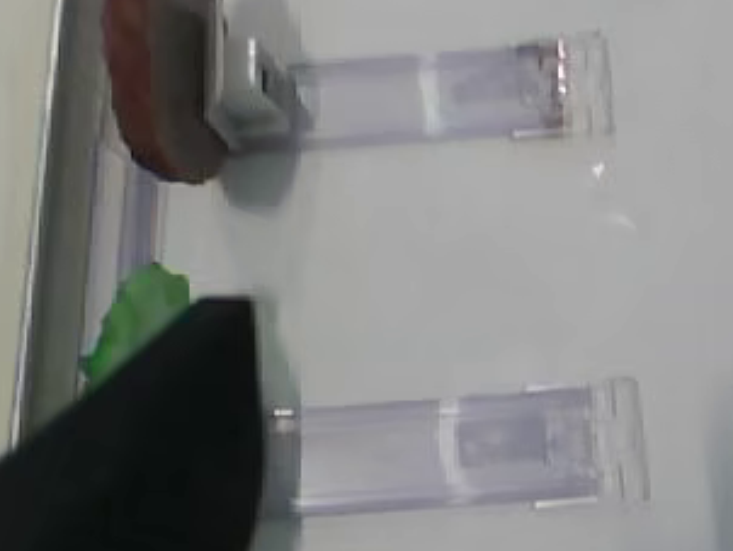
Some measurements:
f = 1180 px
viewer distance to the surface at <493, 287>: 16 inches.
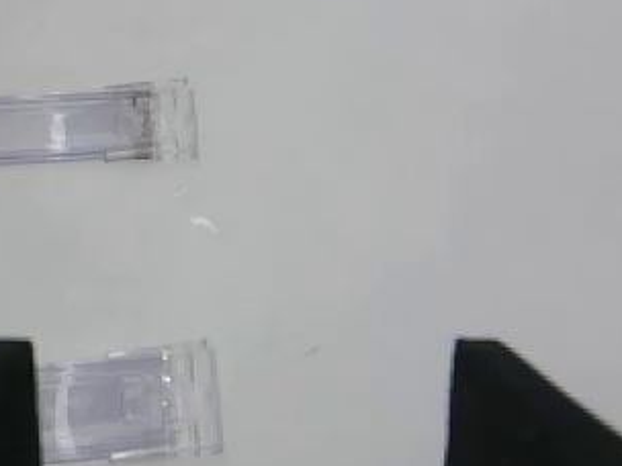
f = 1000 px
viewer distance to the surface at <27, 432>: 4 inches.
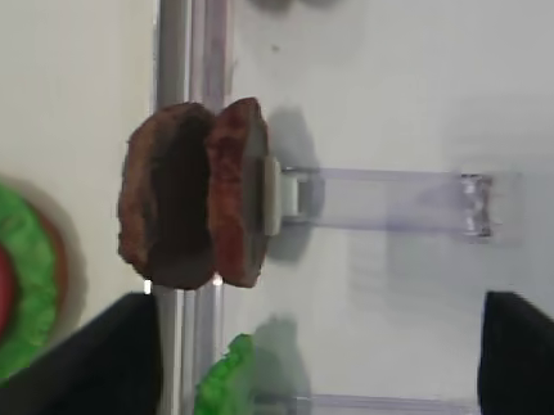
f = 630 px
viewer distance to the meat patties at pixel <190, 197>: 12 inches.
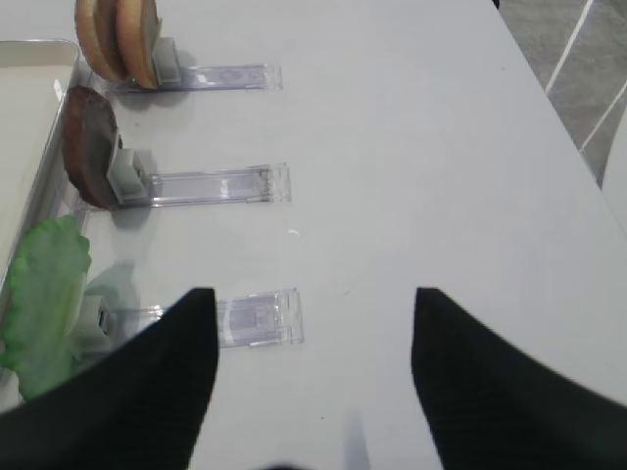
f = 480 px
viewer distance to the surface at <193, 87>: 19 inches.
